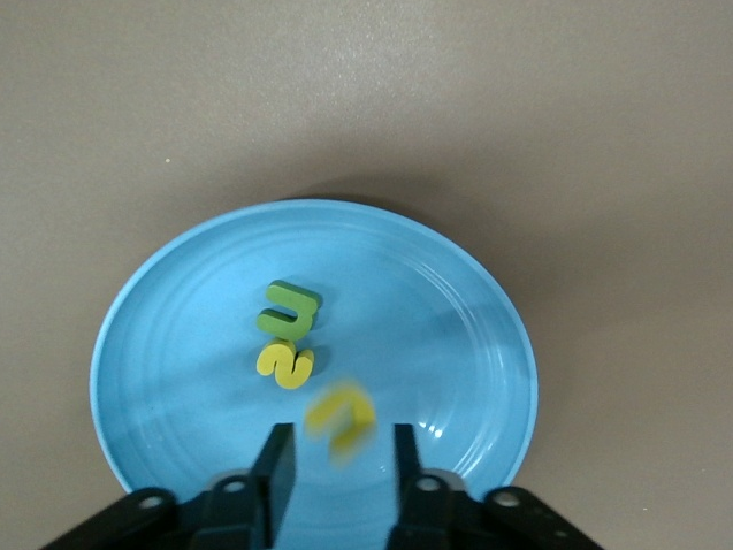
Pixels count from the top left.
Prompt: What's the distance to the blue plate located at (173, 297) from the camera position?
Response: 7.5in

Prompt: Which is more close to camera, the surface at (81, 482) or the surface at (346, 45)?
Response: the surface at (346, 45)

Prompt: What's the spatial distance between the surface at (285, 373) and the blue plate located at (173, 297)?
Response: 2.3in

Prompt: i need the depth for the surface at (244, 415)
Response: 8.6in

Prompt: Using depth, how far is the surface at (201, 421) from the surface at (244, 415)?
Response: 0.8in

